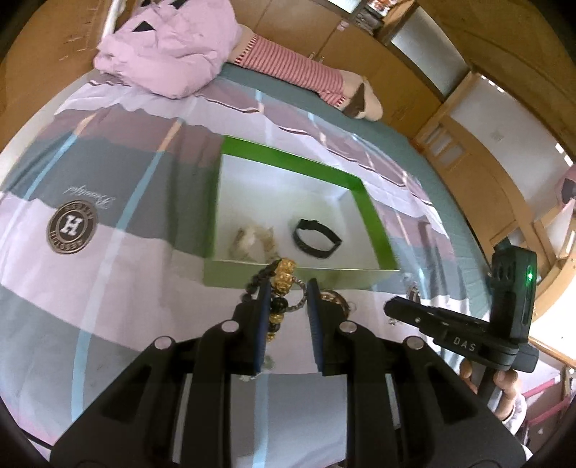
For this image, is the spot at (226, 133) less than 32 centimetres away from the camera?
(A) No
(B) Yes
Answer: A
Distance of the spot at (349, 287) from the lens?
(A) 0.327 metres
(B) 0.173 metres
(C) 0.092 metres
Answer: A
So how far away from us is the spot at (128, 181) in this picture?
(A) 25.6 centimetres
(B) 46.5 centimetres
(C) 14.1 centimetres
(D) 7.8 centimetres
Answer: A
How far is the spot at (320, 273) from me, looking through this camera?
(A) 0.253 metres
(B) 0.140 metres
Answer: A
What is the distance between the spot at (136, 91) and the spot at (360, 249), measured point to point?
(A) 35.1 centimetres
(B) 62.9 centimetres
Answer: B
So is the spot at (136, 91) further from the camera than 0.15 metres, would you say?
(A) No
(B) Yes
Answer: B
